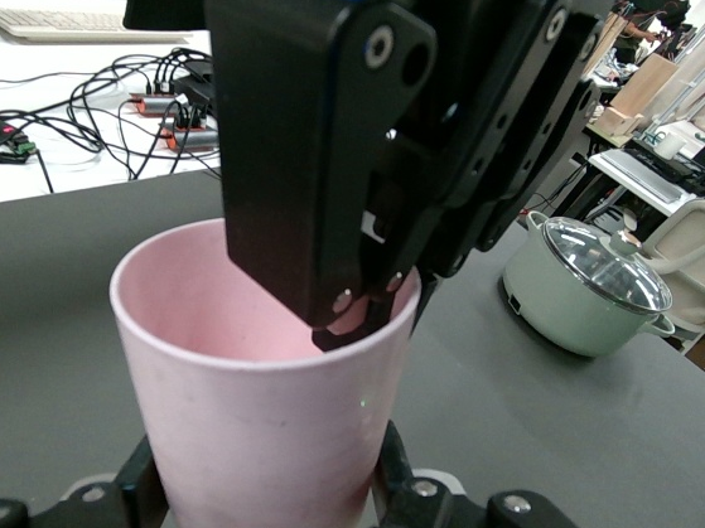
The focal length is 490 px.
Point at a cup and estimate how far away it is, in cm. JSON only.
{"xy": [266, 425], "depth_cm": 8.9}
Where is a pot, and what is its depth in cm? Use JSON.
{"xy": [576, 281], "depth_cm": 78.5}
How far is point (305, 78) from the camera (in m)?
0.073
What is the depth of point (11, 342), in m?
0.499
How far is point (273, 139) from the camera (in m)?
0.084
